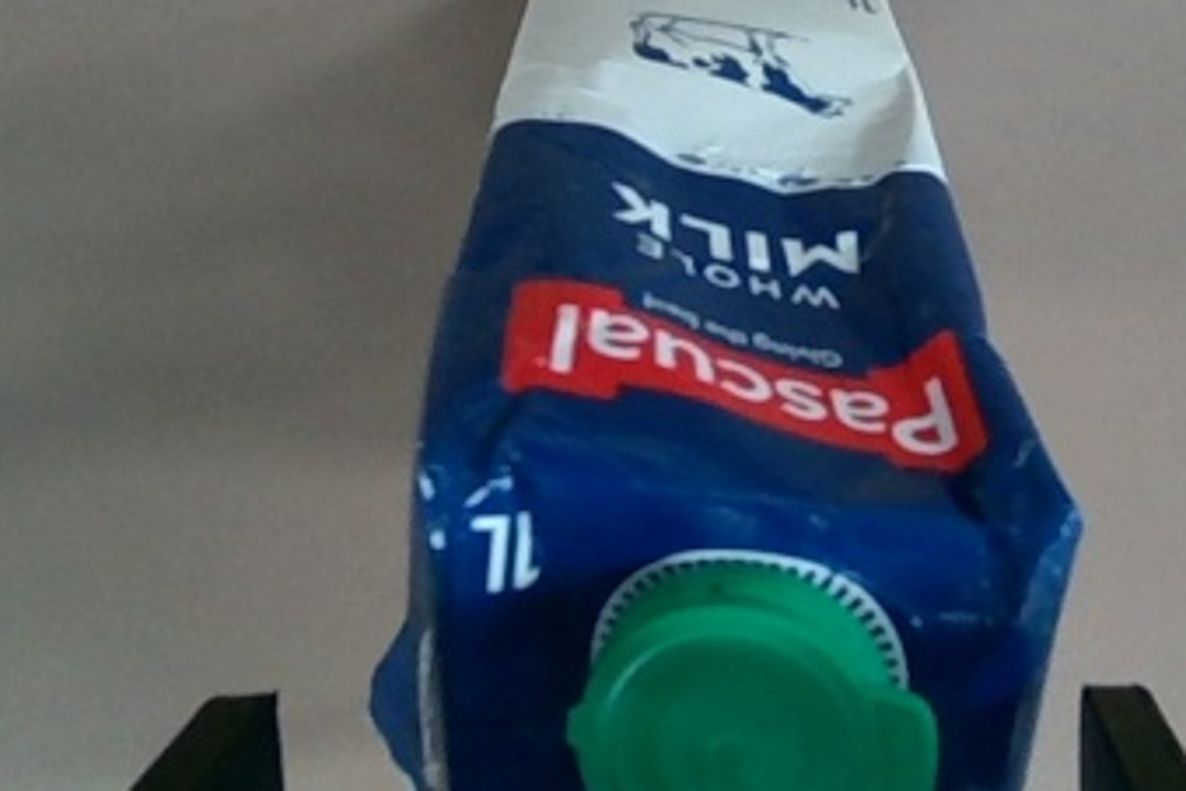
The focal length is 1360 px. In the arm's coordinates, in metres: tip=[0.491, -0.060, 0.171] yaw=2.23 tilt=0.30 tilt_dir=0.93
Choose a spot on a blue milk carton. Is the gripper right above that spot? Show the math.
Blue milk carton: at (711, 677)
Spot straight below the gripper: (681, 712)
Gap right in the picture ≈ 0.003 m
Gap up in the picture ≈ 0.030 m
Picture right, in the arm's axes = (cos(yaw), sin(yaw)) = (cos(2.23), sin(2.23)) = (-0.612, 0.790)
Picture up, in the arm's axes = (-sin(yaw), cos(yaw)) = (-0.790, -0.612)
Move = gap right × picture right + gap up × picture up = 0.003 × (-0.612, 0.790) + 0.030 × (-0.790, -0.612) = (-0.026, -0.016) m
New position = tip + move = (0.491, -0.060) + (-0.026, -0.016) = (0.465, -0.076) m
Distance to move = √((-0.026)² + (-0.016)²) = 0.031 m
Lined up (within 0.02 m)? 0.031 ≥ 0.02, so no
